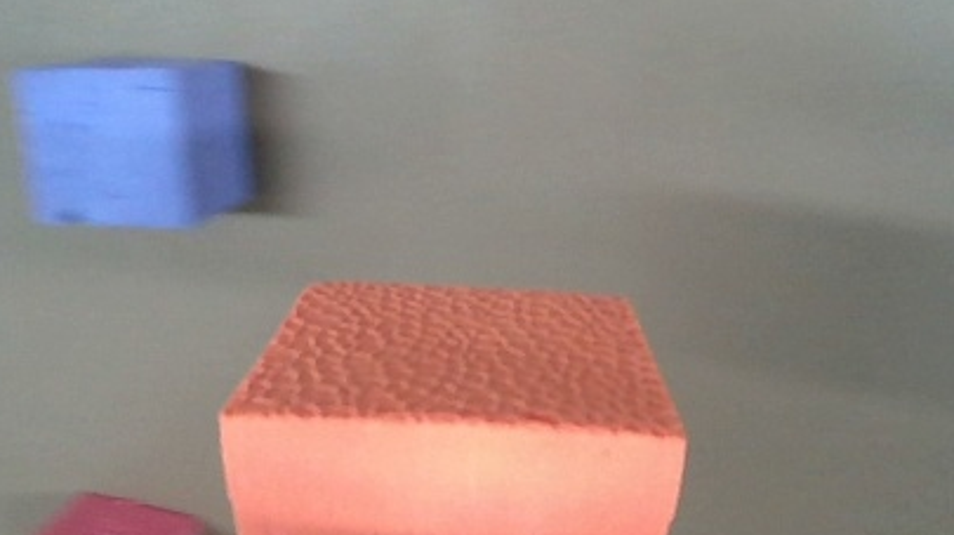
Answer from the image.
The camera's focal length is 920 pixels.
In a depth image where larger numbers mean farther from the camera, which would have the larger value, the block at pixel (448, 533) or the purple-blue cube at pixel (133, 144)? The purple-blue cube
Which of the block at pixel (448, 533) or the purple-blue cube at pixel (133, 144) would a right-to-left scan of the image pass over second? The purple-blue cube
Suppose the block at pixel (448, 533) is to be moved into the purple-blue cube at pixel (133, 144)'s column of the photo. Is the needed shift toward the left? Yes
